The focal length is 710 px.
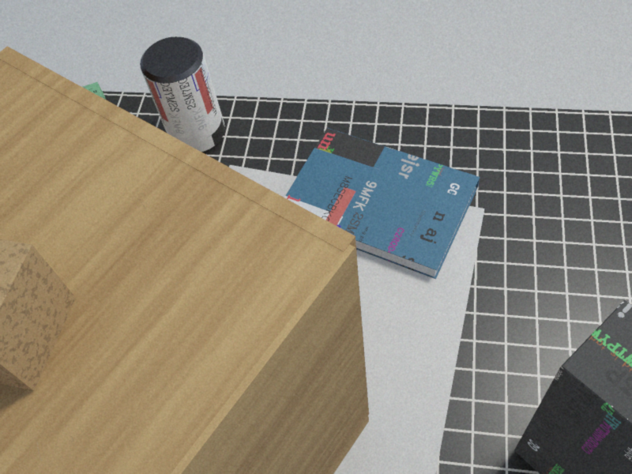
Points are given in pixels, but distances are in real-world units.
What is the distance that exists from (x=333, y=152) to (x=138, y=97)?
10.57 inches

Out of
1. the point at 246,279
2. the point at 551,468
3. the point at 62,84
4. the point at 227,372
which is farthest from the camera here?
the point at 551,468

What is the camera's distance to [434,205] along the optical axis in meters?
0.723

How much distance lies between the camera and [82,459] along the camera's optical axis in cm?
32.7

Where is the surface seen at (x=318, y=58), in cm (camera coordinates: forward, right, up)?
(204.6, 0.8, 51.8)

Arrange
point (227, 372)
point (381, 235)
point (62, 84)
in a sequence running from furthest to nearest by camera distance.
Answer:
point (381, 235), point (62, 84), point (227, 372)

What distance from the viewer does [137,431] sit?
33.2 centimetres

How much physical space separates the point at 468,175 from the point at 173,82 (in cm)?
31.7

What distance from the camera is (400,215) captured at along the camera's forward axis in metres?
0.720

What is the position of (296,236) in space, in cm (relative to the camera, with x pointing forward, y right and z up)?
(38.1, -1.0, 0.0)

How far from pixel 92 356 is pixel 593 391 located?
0.963 ft

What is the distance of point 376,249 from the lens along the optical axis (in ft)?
2.325

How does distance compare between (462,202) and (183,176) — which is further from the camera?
(462,202)

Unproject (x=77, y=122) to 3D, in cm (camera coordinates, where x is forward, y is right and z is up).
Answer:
(44.0, -14.9, 7.2)

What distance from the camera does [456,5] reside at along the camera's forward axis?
211.1 cm

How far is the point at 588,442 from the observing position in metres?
0.480

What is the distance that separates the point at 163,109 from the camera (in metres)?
0.752

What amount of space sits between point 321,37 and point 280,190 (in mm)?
1423

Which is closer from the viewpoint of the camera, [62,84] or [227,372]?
[227,372]

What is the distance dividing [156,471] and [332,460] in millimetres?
280

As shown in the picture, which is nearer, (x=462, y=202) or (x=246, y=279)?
(x=246, y=279)

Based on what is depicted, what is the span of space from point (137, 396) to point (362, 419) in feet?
0.986

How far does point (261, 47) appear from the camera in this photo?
6.859ft
